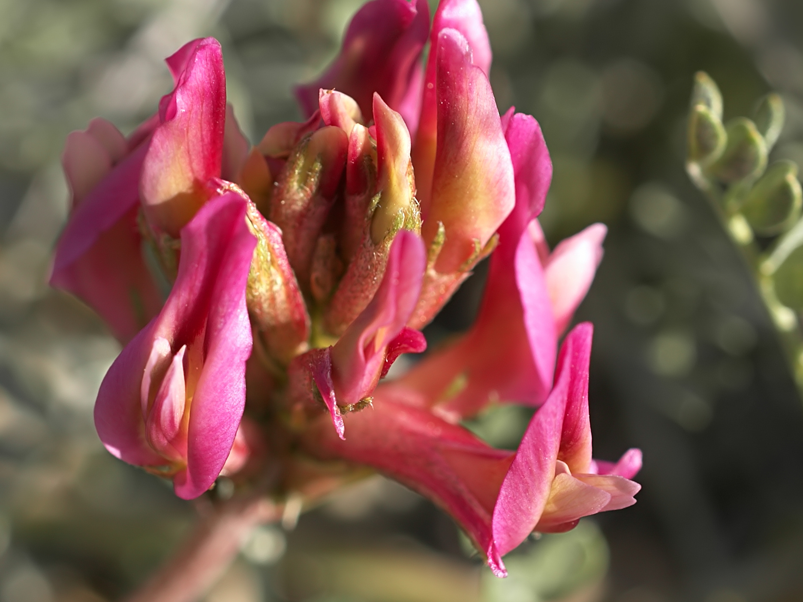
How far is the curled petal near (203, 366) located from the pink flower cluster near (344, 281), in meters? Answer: approx 0.011 meters
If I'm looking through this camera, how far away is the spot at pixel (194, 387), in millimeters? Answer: 117 millimeters, roughly.
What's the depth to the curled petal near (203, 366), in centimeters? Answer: About 11.6 centimeters from the camera.
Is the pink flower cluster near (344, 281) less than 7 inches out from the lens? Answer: Yes
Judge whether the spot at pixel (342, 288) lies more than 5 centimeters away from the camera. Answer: Yes
